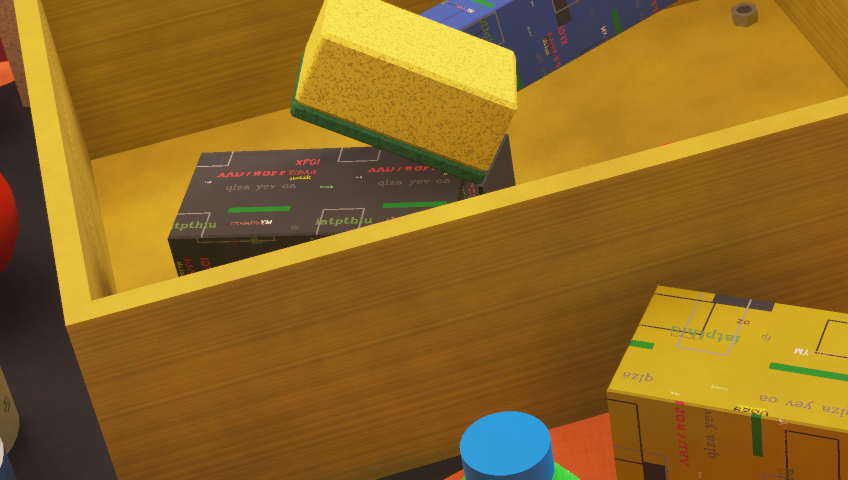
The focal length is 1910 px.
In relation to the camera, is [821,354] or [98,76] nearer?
[821,354]

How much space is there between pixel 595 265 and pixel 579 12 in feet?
0.672

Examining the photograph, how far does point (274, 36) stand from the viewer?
3.269ft

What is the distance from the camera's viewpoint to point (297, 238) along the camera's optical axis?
31.76 inches

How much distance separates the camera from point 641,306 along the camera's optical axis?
77.7 centimetres

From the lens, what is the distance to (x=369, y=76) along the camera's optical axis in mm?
784

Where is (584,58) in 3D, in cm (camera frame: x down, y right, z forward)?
(-9.7, 8.6, 102.0)

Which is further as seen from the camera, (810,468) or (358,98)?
(358,98)

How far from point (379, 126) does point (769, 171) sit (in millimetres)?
162

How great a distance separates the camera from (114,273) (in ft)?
3.050

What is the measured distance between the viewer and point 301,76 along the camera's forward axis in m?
0.802

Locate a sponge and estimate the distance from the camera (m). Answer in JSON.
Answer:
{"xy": [407, 86], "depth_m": 0.786}

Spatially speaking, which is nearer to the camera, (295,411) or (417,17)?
(295,411)

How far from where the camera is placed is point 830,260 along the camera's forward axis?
0.788 metres

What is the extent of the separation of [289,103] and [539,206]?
1.036 feet

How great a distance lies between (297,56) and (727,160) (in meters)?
0.328

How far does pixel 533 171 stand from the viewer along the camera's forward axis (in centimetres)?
94.6

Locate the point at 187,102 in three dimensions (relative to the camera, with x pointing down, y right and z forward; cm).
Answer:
(-7.3, -12.5, 100.6)
